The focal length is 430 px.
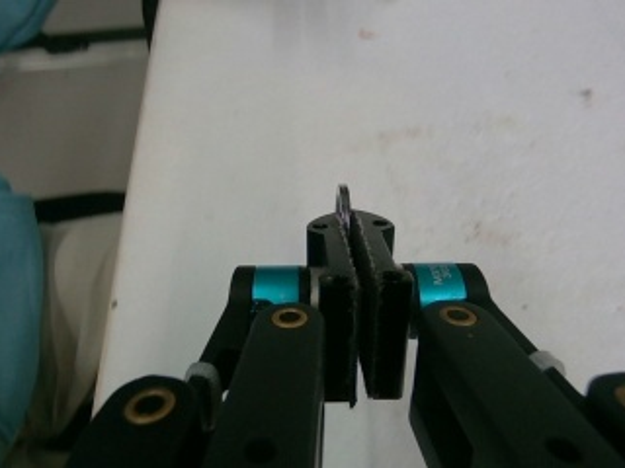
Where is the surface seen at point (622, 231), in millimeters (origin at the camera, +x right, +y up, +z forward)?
(142, 1, 197)

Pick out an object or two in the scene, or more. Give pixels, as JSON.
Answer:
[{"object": "thin ring", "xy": [342, 199]}]

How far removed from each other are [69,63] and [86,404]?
144.9cm

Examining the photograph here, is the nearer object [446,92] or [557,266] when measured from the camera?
[557,266]

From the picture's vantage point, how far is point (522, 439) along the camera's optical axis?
4.8 centimetres

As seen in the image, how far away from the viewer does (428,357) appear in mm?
71

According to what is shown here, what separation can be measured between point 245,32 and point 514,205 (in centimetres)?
21.0

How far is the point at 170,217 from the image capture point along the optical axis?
219 mm

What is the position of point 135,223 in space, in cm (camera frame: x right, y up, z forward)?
(-9.2, 0.6, 21.8)

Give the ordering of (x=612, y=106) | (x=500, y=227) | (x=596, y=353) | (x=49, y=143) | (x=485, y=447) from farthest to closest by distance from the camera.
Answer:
(x=49, y=143)
(x=612, y=106)
(x=500, y=227)
(x=596, y=353)
(x=485, y=447)

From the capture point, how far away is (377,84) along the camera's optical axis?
0.844 ft

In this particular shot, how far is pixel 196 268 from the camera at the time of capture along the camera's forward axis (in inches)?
7.98

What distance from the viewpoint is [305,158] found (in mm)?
232

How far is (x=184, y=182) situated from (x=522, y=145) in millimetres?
182

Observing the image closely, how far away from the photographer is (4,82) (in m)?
1.416

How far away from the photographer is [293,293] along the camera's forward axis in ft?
0.290

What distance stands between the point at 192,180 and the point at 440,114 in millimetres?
144

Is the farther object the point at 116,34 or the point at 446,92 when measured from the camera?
the point at 116,34
